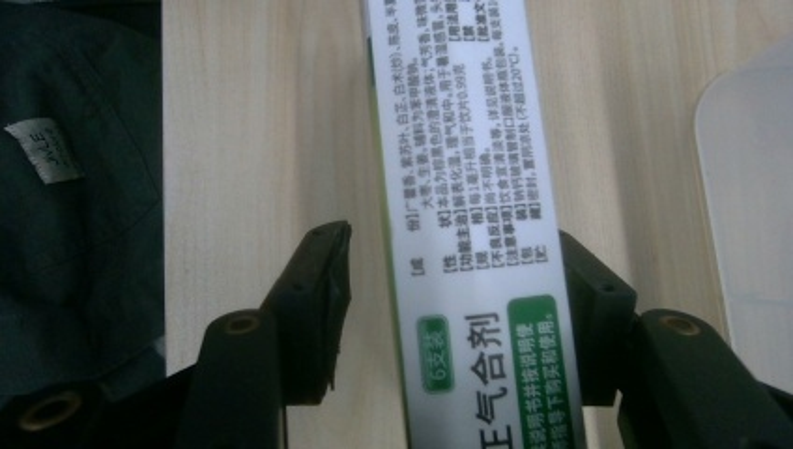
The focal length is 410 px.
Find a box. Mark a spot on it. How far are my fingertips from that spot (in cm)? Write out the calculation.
Where the fingertips would meet: at (427, 247), depth ~ 11.2 cm
Box: at (468, 188), depth ~ 6.7 cm
Forward = object depth - fingertip depth = 6.7 - 11.2 = -4.5 cm
Right of the fingertips ~ 0.3 cm
Down from the fingertips ~ -1.2 cm
Straight-line distance = sqrt(forward**2 + right**2 + down**2) = sqrt((-4.5)**2 + 0.3**2 + (-1.2)**2) = 4.7 cm
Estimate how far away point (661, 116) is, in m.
0.165
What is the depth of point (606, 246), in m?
0.160
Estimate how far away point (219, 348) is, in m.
0.060
